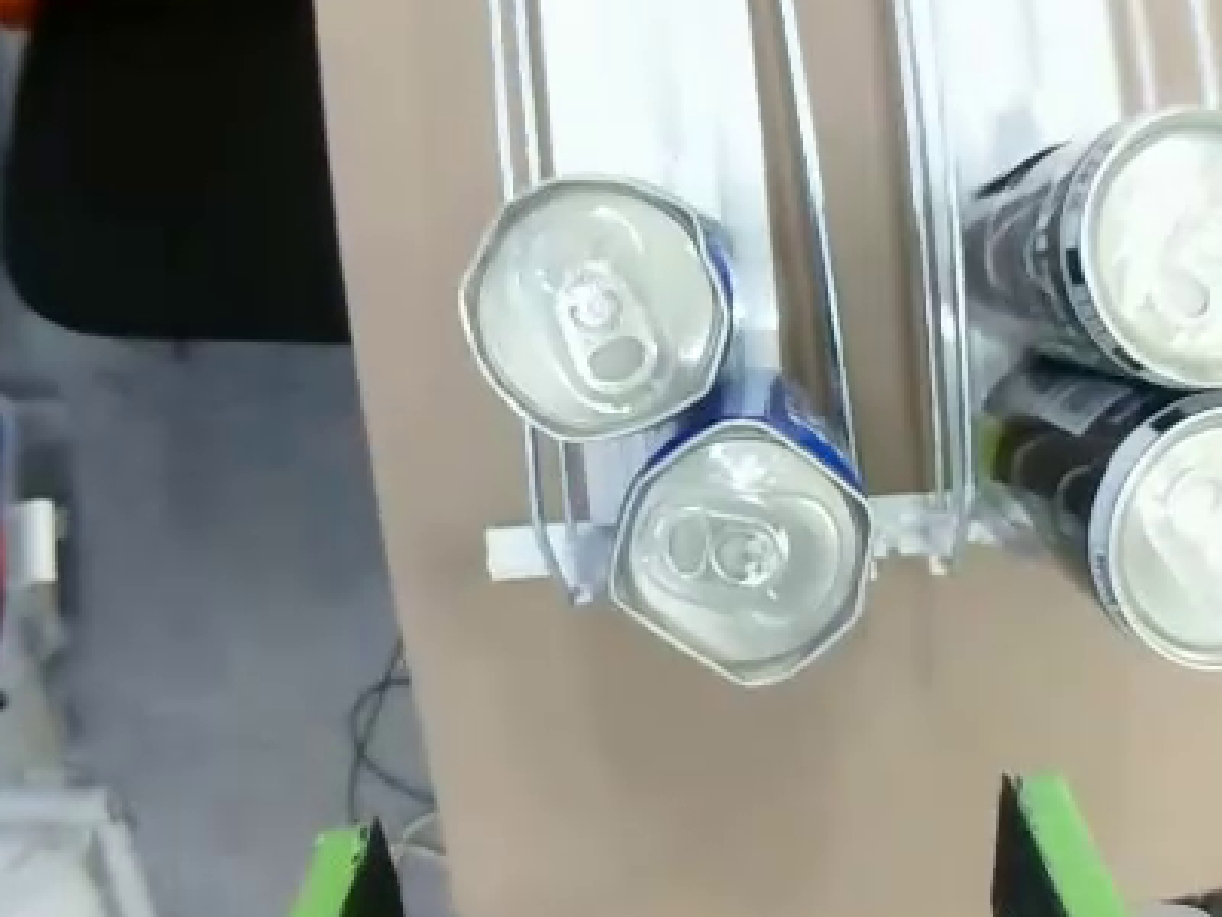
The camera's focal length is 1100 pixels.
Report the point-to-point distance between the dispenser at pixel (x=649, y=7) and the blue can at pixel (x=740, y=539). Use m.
0.199
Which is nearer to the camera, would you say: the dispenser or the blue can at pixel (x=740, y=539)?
blue can
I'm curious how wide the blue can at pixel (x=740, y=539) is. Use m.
0.052
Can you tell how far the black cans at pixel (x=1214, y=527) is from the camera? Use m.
0.201
